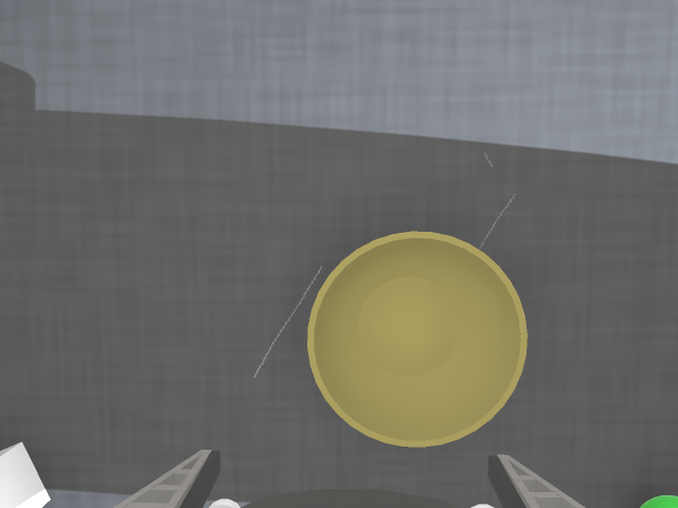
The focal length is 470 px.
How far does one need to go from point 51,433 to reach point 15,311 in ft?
0.22

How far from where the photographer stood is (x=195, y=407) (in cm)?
25.3

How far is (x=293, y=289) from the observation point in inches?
9.76

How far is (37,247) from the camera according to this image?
0.25m

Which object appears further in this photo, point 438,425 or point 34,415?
point 34,415

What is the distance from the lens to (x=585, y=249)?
0.801 feet

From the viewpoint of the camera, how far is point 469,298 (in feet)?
0.78

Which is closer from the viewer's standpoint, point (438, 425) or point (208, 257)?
point (438, 425)

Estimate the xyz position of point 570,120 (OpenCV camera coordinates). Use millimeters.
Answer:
(117, -68, 240)

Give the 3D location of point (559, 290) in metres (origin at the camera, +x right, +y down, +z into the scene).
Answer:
(0.115, 0.019, 0.246)

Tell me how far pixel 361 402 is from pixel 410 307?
0.175ft

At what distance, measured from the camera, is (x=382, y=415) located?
23.1cm

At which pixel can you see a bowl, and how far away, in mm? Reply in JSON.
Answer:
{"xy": [416, 339], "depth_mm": 245}

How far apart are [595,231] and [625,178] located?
0.100 ft

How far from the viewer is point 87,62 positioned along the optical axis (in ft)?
0.79

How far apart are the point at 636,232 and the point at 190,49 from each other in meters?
0.25

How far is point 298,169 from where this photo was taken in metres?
0.24
